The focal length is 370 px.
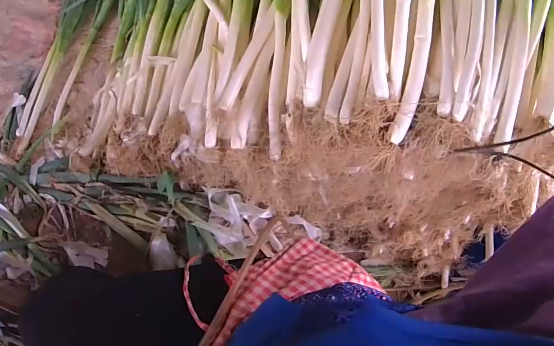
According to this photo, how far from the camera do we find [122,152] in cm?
80.7

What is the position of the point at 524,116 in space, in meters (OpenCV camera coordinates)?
(0.423, -0.083, 0.525)

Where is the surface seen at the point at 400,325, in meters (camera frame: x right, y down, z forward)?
(0.073, 0.097, 0.205)

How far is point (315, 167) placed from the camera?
2.115 feet

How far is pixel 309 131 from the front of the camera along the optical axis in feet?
1.868

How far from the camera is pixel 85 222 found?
873 millimetres

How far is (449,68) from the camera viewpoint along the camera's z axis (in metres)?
0.490

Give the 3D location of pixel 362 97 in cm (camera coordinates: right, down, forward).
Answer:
(13.2, -11.5, 55.0)

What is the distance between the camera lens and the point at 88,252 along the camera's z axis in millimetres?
860

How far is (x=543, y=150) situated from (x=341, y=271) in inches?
15.00

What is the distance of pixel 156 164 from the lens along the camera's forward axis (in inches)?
31.67

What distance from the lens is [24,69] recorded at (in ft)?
2.962

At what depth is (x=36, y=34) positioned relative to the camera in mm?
919
